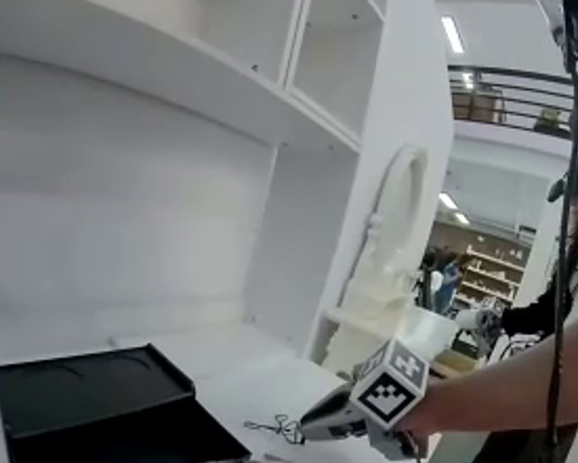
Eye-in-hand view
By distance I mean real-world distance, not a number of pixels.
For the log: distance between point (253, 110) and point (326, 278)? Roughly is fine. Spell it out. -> Forty centimetres.
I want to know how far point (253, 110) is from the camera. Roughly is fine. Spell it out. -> Fifty-eight centimetres.
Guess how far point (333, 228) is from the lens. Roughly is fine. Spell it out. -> Seventy-five centimetres.
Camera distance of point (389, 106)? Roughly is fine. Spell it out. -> One hundred thirty-seven centimetres.
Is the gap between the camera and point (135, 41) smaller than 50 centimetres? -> Yes.
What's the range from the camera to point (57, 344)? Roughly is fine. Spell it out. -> Forty-seven centimetres.
